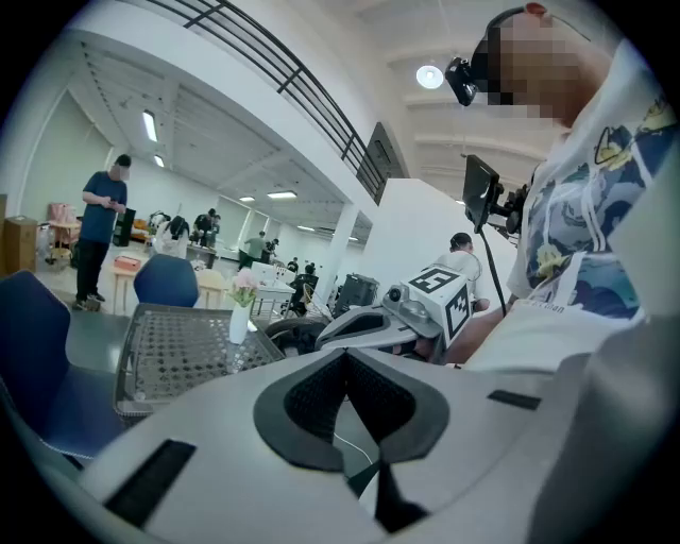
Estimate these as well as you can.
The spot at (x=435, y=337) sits 0.148 m from the camera.
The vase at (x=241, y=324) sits 0.616 m from the camera.
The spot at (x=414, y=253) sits 3.321 m from the camera.
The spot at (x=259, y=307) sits 2.273 m from the camera.
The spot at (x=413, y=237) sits 3.363 m from the camera.
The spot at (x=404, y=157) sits 4.124 m from the camera.
